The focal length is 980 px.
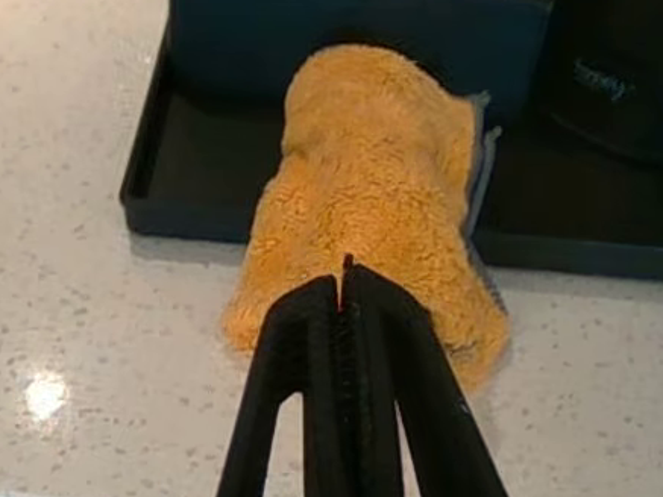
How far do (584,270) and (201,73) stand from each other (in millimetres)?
190

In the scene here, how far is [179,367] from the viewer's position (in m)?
0.31

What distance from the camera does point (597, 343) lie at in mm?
356

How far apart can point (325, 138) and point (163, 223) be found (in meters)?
0.07

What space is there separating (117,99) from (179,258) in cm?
11.0

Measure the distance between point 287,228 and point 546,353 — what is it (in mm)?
103

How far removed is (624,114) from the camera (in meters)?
0.45

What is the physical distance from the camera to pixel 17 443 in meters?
0.28

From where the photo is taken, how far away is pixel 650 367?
1.149ft

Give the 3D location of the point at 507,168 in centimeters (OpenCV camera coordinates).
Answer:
(7.5, -3.4, 43.4)

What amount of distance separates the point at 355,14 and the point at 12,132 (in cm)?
15.3

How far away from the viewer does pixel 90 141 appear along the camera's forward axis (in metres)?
0.41

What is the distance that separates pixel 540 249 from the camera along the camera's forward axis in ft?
1.23

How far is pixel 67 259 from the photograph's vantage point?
1.135 ft

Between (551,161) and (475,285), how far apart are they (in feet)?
0.49

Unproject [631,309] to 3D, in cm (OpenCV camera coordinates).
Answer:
(11.2, 2.4, 37.5)

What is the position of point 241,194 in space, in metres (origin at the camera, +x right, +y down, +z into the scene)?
(-0.037, -0.022, 0.398)

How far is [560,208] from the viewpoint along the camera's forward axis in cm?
41.7
